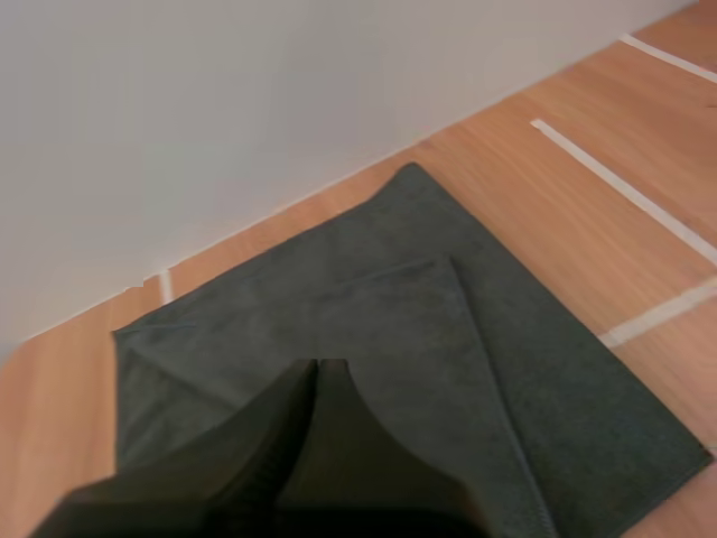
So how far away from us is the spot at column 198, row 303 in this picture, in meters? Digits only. 0.428
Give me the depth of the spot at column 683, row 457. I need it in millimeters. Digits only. 258
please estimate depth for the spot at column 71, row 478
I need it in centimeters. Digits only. 36.1
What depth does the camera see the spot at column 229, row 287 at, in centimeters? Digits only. 42.9
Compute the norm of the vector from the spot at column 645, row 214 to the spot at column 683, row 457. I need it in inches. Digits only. 7.5
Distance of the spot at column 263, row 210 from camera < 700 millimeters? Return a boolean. True
